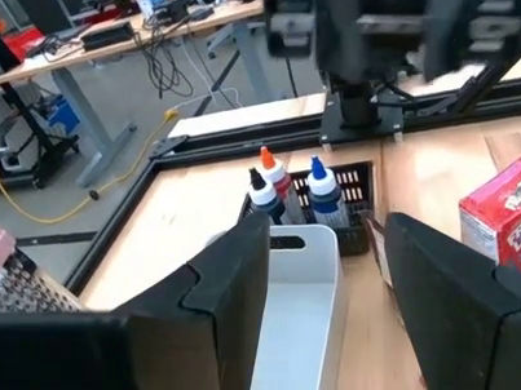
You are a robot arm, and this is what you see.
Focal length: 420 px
| finger-to-bottle at (x=323, y=189) gap | 31.8 cm |
| finger-to-red cereal box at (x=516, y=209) gap | 24.6 cm |
